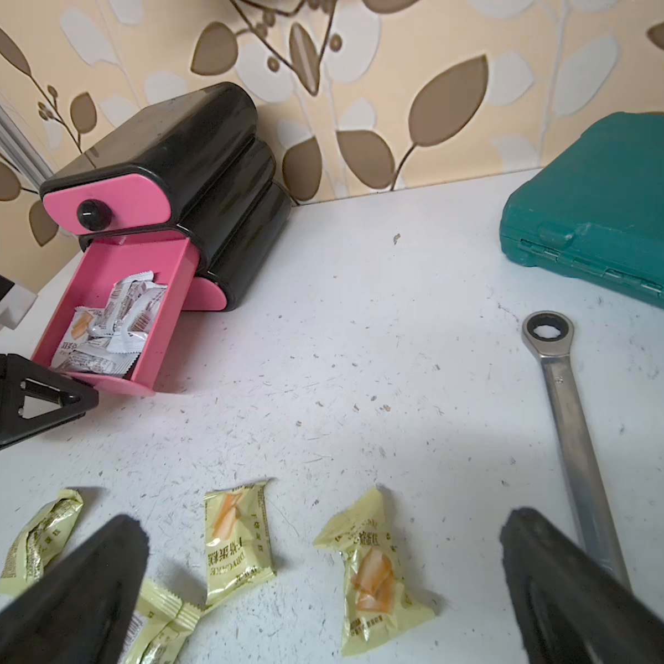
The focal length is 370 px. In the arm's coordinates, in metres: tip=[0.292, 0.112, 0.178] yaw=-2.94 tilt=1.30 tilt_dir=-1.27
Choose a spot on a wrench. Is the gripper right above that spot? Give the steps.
Wrench: pixel (597, 531)
Going straight down, the gripper lands at: (415, 653)
Error right in the image ≈ 0.113 m
Error up in the image ≈ 0.048 m
Image right, in the arm's axes = (cos(yaw), sin(yaw)) = (cos(-2.94), sin(-2.94)) = (-0.980, -0.200)
Image up, in the arm's axes = (-sin(yaw), cos(yaw)) = (0.200, -0.980)
Move = error right × image right + error up × image up = 0.113 × (-0.980, -0.200) + 0.048 × (0.200, -0.980) = (-0.101, -0.070) m
New position = tip + move = (0.292, 0.112) + (-0.101, -0.070) = (0.191, 0.042) m
Distance to move = √((-0.101)² + (-0.070)²) = 0.123 m
Lined up (within 0.02 m)? 0.123 ≥ 0.02, so no
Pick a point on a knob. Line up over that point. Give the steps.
Knob: pixel (95, 215)
Going straight down, the gripper lands at: (415, 653)
Error right in the image ≈ -0.251 m
Error up in the image ≈ 0.321 m
Image right, in the arm's axes = (cos(yaw), sin(yaw)) = (cos(-2.94), sin(-2.94)) = (-0.980, -0.200)
Image up, in the arm's axes = (-sin(yaw), cos(yaw)) = (0.200, -0.980)
Move = error right × image right + error up × image up = -0.251 × (-0.980, -0.200) + 0.321 × (0.200, -0.980) = (0.310, -0.264) m
New position = tip + move = (0.292, 0.112) + (0.310, -0.264) = (0.602, -0.152) m
Distance to move = √(0.310² + (-0.264)²) = 0.407 m
Lined up before moving (within 0.02 m)? 0.407 ≥ 0.02, so no
